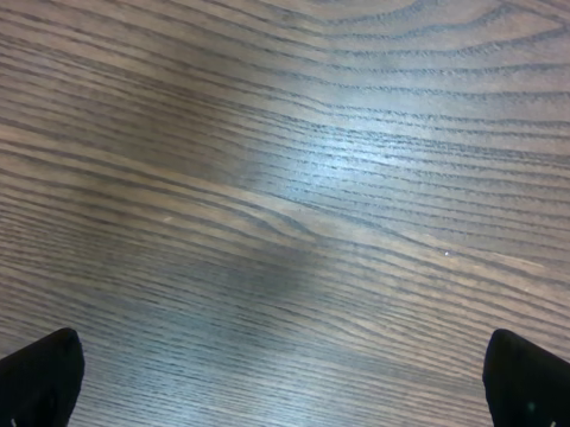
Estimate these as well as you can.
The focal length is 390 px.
depth reading for the point at (457, 271) - 0.208 meters.
direct distance the point at (416, 209)–the point at (457, 271) - 0.042 meters.
the point at (481, 161) depth from viewpoint - 0.200 meters.
the point at (118, 97) z-depth - 0.182 meters.
